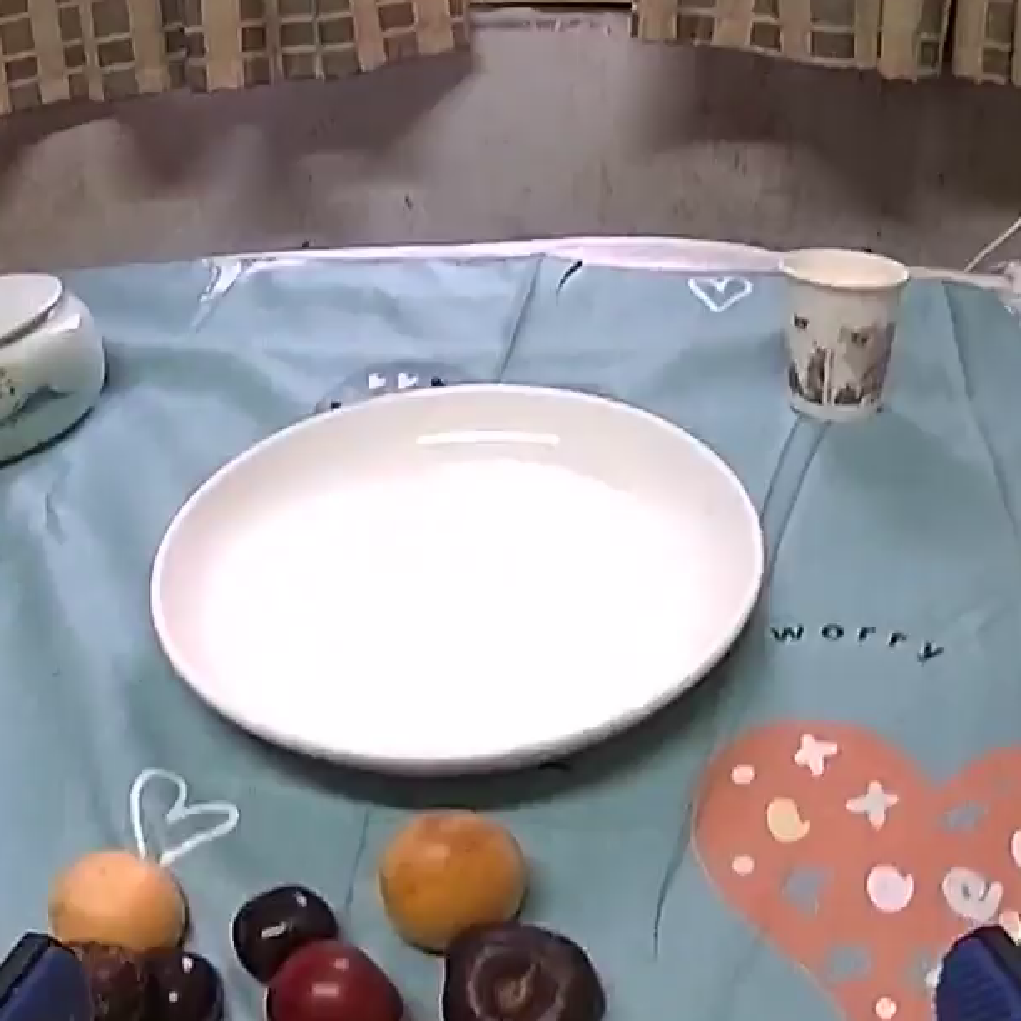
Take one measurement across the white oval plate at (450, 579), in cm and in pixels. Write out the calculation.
Physical size ≈ 24.9 cm
Opposite edges: (153, 614), (762, 544)
Size in pixels = √((762 - 153)² + (614 - 544)²) = 613 px
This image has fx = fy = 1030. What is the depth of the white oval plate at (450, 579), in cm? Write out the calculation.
Depth = focal length × physical size / size in pixels = 1030 × 24.9 / 613 = 41.8 cm
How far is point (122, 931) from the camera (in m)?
0.300
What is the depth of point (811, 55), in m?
0.843
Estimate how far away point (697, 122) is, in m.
1.045
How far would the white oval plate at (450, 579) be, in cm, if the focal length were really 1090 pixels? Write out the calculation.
Depth = focal length × physical size / size in pixels = 1090 × 24.9 / 613 = 44.3 cm
